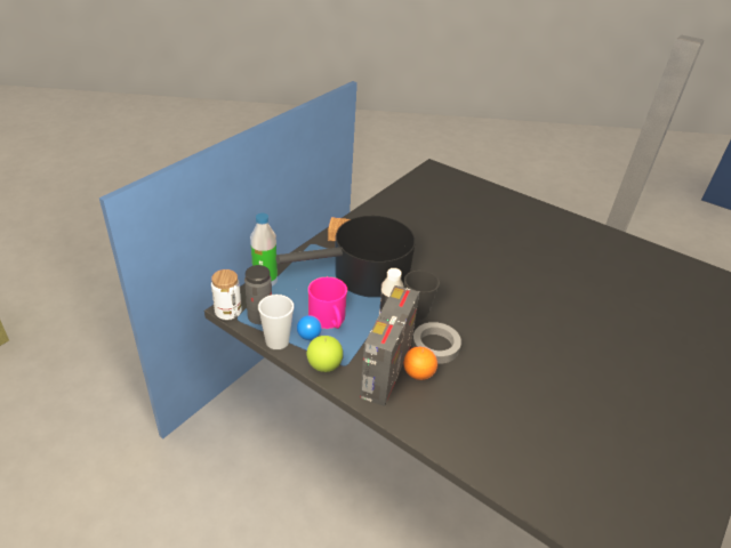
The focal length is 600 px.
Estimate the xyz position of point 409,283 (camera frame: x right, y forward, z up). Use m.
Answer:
(0.104, 1.454, -0.023)

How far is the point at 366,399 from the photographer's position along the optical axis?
4.107 ft

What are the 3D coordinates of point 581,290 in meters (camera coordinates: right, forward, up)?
(0.553, 1.582, -0.043)

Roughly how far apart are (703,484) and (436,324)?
59.1 cm

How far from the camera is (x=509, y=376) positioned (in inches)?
52.56

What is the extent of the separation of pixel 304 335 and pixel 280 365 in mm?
87

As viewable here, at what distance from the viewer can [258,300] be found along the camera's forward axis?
4.424 ft

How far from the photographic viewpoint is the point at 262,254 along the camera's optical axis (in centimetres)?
144.1

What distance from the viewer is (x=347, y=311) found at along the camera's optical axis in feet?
4.791

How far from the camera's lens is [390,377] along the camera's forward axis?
47.51 inches

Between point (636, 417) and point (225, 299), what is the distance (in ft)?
2.990

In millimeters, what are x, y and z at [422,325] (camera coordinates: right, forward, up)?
(130, 1405, -121)

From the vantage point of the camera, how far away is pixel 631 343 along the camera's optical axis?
1442 mm

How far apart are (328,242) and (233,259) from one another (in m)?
0.454

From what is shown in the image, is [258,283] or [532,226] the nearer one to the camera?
[258,283]

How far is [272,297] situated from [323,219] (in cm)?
104.7

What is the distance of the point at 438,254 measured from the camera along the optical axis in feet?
5.468

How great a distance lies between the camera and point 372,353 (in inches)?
45.80

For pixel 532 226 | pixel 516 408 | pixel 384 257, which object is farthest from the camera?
pixel 532 226

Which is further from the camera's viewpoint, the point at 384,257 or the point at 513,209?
the point at 513,209

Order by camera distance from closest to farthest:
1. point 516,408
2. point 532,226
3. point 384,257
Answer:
point 516,408
point 384,257
point 532,226

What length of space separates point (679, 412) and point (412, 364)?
1.827 ft
